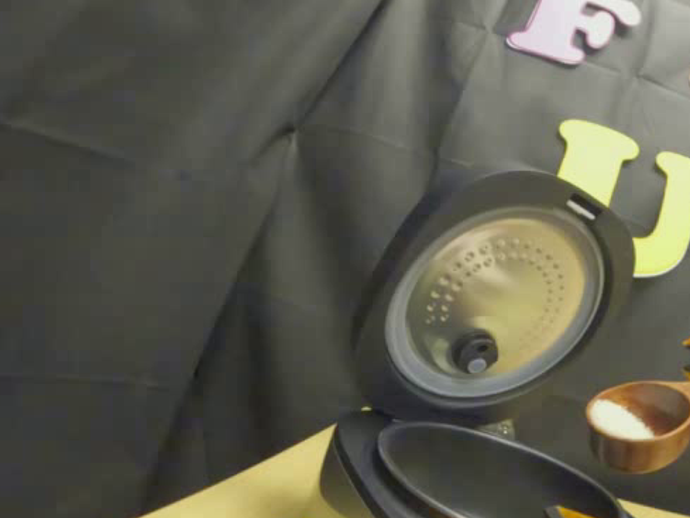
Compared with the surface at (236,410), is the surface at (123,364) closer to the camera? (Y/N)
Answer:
Y
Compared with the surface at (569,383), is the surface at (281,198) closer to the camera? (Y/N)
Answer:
N
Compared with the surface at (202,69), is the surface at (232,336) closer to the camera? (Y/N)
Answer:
N
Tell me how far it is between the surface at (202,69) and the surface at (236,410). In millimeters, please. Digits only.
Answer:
780
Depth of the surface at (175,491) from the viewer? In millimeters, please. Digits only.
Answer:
816
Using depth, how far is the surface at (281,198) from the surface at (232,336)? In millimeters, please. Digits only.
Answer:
349
